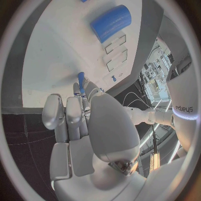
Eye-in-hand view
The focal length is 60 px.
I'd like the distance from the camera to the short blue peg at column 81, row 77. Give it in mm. 125
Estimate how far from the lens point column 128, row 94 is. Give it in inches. 28.3
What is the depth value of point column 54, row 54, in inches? 2.7
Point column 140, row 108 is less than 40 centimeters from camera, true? No
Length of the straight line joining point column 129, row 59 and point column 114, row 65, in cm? 9.6
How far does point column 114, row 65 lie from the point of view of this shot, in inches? 6.1
